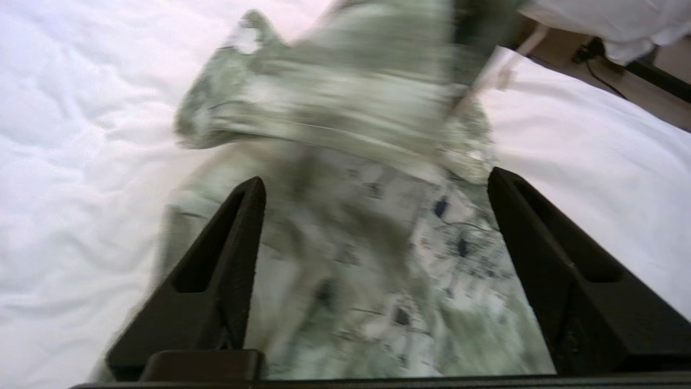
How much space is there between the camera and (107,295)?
342 millimetres

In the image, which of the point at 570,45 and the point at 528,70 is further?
the point at 570,45

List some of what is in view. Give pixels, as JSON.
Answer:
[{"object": "shirt", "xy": [367, 260]}]

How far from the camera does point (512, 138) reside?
401mm

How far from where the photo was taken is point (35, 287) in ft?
1.138

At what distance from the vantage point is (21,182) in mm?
383

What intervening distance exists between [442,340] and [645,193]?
0.286m

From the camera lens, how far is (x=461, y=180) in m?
0.359

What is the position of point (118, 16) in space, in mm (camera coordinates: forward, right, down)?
(454, -296, -239)

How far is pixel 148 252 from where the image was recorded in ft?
1.160

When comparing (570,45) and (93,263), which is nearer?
(93,263)

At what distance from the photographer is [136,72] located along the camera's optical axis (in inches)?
16.77

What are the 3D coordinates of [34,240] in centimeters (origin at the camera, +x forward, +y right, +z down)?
(36.1, -32.2, 4.2)

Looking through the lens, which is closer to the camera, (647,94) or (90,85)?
(90,85)

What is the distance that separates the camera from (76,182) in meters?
0.380

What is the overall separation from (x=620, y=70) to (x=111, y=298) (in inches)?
61.16

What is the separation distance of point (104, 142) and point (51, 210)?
0.090 m

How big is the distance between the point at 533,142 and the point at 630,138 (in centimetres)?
12.5
